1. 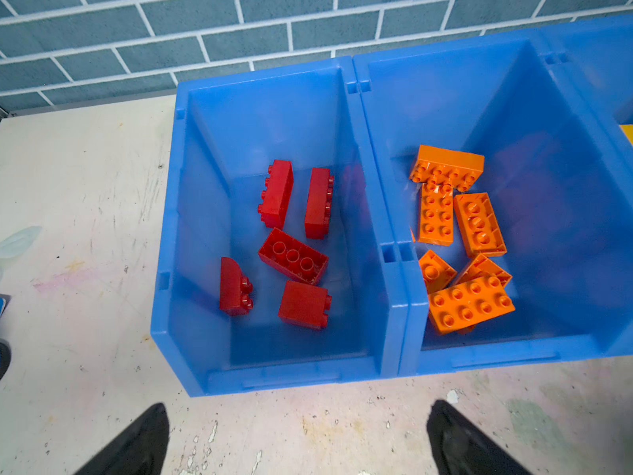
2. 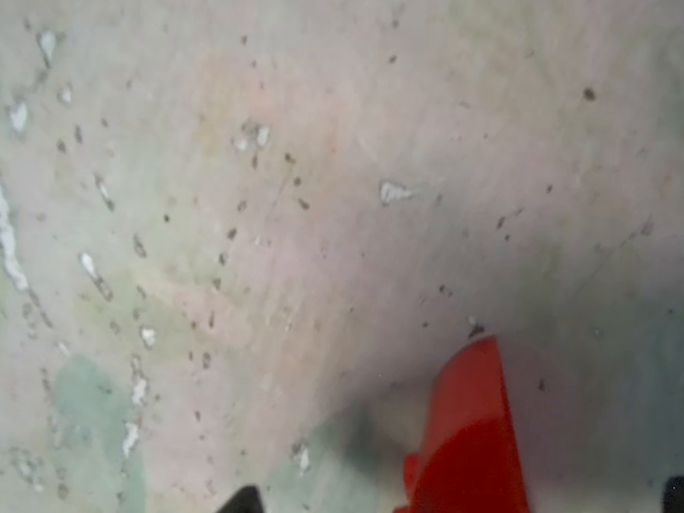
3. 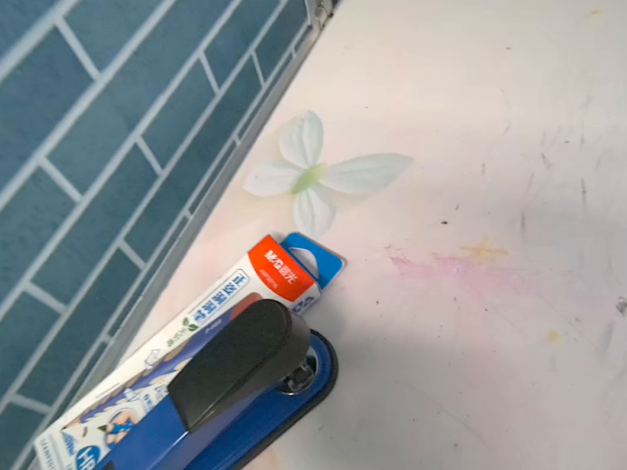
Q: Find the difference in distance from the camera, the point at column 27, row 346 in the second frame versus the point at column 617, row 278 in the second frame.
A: 1.6 inches
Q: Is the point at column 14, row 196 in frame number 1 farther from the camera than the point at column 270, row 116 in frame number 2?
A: yes
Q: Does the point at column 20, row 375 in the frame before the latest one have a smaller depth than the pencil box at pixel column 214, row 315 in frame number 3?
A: yes
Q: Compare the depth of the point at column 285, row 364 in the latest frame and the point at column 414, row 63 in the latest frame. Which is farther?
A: the point at column 414, row 63 in the latest frame
